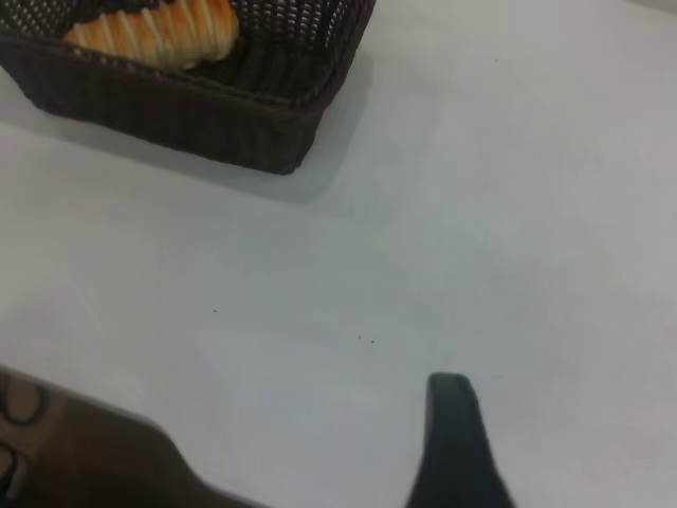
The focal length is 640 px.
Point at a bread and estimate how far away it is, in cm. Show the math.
Location: (160, 33)
Edge pixels: (65, 35), (237, 35)
Size in the image = 237 - 65 = 172 px
Actual size ≈ 14.0 cm
Depth = focal length × actual size / size in the image = 640 × 14.0 / 172 = 52.1 cm
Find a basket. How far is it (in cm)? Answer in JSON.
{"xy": [179, 111], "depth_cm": 47.3}
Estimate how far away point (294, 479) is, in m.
0.417
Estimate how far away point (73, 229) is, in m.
0.500
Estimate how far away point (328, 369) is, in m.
0.456
